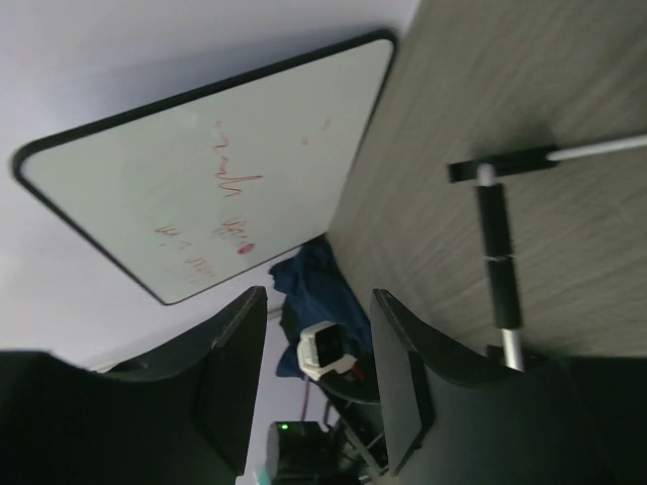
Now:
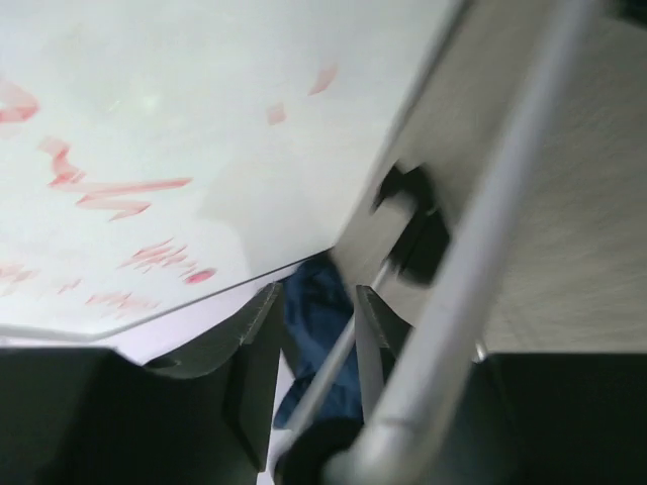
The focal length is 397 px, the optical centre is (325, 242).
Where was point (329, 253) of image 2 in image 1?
[324, 235]
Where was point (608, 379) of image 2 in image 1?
on the gripper
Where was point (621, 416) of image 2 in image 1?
on the gripper
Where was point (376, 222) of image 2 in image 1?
[353, 205]
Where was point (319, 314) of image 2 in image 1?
[316, 278]
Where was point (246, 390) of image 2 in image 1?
on the gripper
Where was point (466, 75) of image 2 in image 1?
[386, 125]
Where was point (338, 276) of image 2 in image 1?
[330, 252]
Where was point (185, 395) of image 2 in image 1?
on the gripper
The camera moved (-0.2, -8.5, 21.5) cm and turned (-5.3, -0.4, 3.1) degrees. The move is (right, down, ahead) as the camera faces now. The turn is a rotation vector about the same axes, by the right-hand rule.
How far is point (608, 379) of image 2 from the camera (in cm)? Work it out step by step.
Match in image 1: it moves with the camera, so can't triangulate
Depth ≈ 3.3 cm
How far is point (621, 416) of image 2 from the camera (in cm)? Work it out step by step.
Match in image 1: it moves with the camera, so can't triangulate
Depth ≈ 3.1 cm
